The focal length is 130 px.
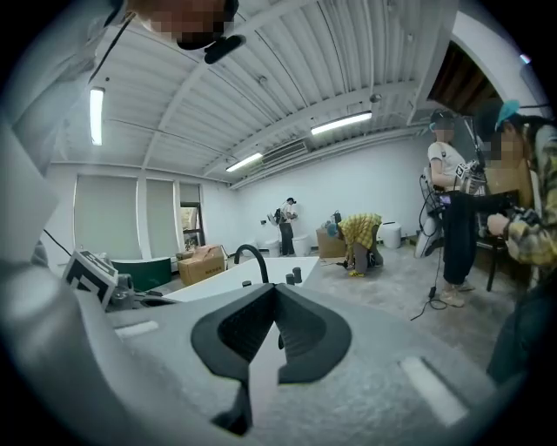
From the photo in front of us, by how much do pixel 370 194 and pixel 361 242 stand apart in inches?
75.67

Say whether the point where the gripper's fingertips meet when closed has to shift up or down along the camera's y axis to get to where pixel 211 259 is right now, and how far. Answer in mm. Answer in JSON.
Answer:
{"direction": "down", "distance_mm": 657}

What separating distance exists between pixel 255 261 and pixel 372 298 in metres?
1.29

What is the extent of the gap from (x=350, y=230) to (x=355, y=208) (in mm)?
1708

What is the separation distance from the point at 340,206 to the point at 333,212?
0.775ft

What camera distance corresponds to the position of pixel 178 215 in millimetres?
3224

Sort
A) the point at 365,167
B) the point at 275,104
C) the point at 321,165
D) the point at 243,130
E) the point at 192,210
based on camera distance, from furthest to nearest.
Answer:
the point at 192,210 → the point at 321,165 → the point at 365,167 → the point at 243,130 → the point at 275,104

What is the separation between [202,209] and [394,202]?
5.27 metres

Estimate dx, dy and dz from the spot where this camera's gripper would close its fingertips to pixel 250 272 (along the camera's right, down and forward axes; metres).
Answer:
(-0.204, 0.380, 0.964)

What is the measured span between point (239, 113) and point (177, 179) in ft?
8.68

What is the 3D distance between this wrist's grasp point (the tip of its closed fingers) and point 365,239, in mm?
1866

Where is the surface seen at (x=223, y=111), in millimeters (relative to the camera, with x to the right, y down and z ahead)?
(-852, -1798, 1724)

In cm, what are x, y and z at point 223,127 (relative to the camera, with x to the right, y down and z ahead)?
(-98.1, -177.5, 210.3)

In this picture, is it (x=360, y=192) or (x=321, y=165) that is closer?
(x=360, y=192)

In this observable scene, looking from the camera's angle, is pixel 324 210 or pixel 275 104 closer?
pixel 275 104

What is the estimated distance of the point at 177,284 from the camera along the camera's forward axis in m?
2.16

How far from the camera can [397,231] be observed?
2.08m

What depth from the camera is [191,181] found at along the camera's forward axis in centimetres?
357.7

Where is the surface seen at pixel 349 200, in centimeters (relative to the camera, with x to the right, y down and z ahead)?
(185.4, -51.2, 302.4)

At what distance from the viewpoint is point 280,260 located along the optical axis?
1.26m

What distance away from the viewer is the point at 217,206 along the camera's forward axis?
4285mm

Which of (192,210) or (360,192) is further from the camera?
(192,210)

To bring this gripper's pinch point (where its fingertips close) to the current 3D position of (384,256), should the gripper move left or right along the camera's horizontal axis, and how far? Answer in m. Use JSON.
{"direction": "right", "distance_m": 1.986}

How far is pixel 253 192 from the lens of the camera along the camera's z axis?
4.52m

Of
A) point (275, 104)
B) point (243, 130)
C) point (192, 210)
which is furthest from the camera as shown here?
point (192, 210)

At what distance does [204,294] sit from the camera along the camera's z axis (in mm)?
680

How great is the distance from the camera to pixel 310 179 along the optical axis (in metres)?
3.50
